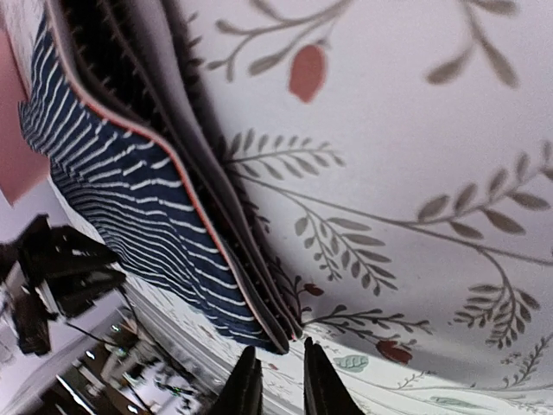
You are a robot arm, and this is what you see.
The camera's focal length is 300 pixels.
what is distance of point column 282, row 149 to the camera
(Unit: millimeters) It's 61 millimeters away.
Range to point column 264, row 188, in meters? 0.072 meters.
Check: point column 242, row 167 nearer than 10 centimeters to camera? Yes.
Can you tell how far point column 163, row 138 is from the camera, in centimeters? Its depth is about 6.5 centimeters.
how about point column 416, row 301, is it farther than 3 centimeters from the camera Yes.
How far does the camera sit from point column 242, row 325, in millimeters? Estimated at 98 millimeters.
